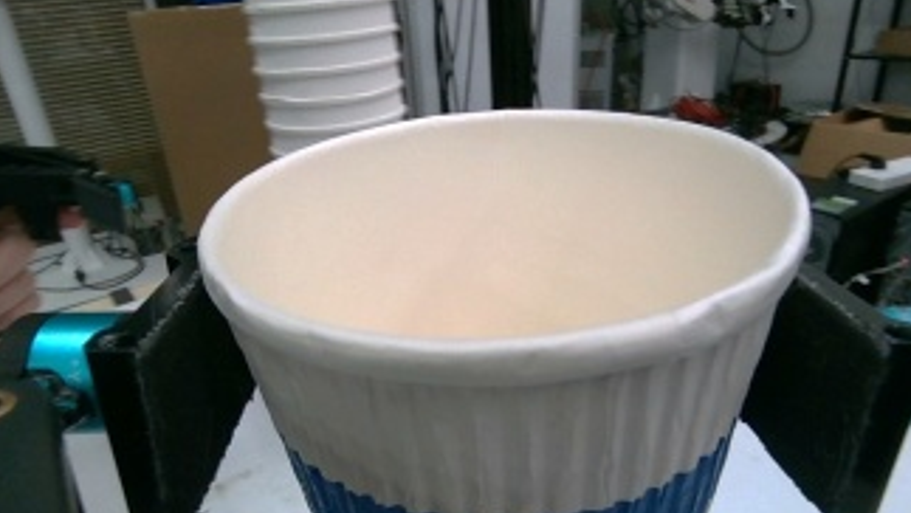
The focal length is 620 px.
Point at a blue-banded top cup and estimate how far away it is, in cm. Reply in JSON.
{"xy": [494, 277], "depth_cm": 11.4}
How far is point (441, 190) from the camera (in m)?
0.105
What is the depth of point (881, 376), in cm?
6.8
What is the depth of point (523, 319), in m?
0.117
